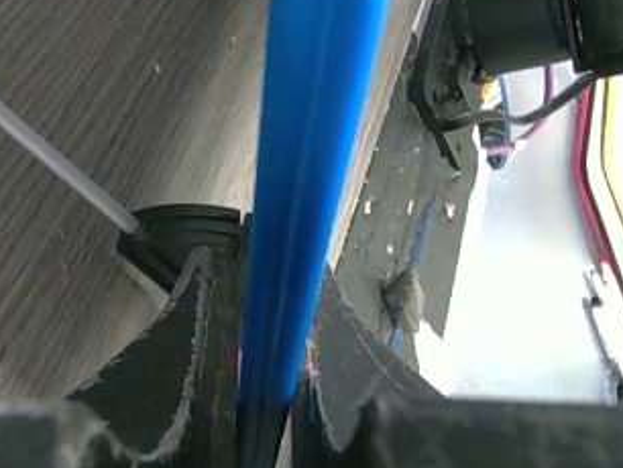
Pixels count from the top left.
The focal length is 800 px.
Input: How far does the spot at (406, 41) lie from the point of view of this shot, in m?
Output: around 0.44 m
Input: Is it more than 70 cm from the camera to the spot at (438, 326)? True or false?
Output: false
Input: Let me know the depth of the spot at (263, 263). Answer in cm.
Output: around 7 cm
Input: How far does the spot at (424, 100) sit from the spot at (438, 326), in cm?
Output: around 12 cm
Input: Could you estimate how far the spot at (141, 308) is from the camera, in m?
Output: around 0.23 m
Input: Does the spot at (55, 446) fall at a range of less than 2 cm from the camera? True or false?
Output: false
